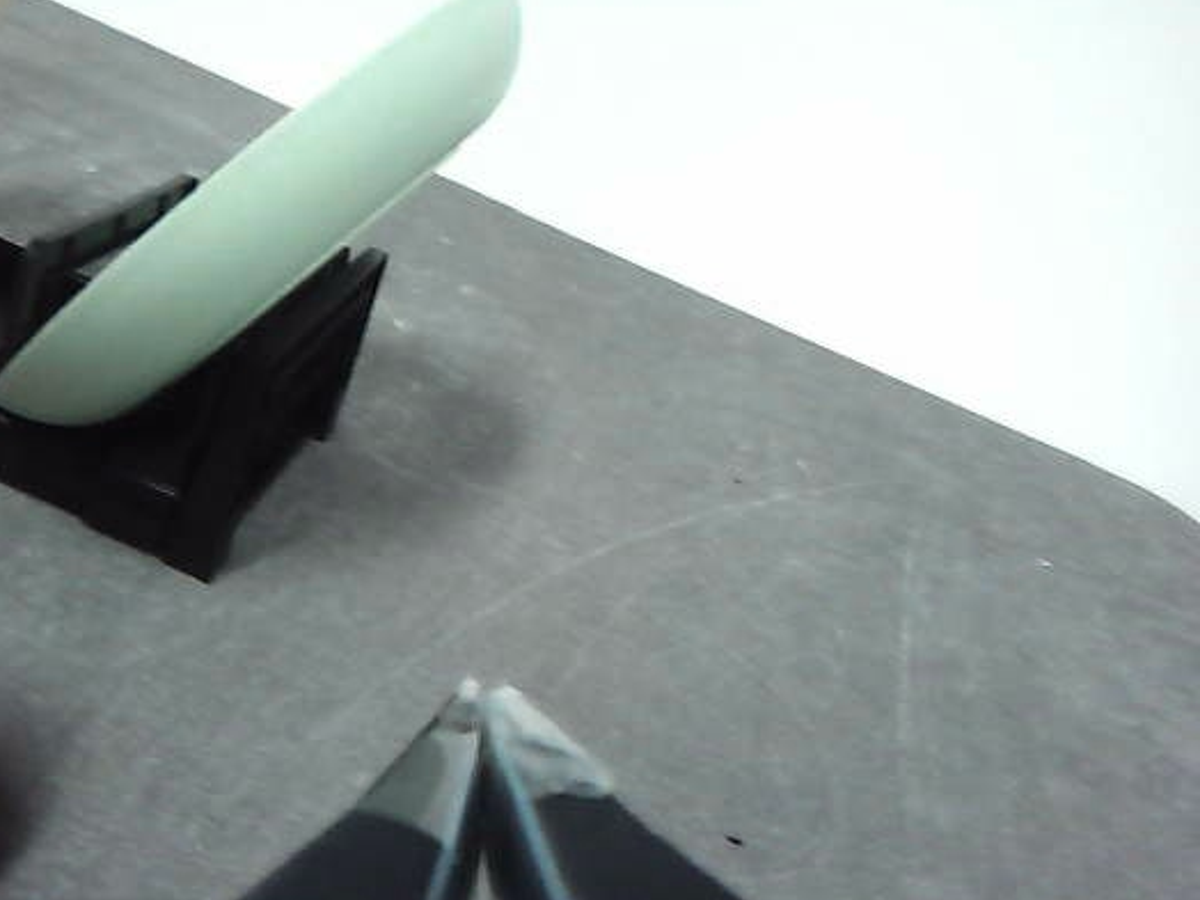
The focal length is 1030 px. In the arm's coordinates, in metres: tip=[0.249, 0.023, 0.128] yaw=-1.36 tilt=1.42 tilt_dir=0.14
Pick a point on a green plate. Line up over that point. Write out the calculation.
Green plate: pixel (253, 211)
Where the gripper would land: below the image
Error right in the image ≈ -0.060 m
Error up in the image ≈ 0.132 m
Image right, in the arm's axes = (cos(yaw), sin(yaw)) = (cos(-1.36), sin(-1.36)) = (0.209, -0.978)
Image up, in the arm's axes = (-sin(yaw), cos(yaw)) = (0.978, 0.209)
Move = error right × image right + error up × image up = -0.060 × (0.209, -0.978) + 0.132 × (0.978, 0.209) = (0.117, 0.086) m
Goal = tip + move = (0.249, 0.023) + (0.117, 0.086) = (0.366, 0.109) m
Length of the move = √(0.117² + 0.086²) = 0.145 m
Already lined up (within 0.02 m)? 0.145 ≥ 0.02, so no
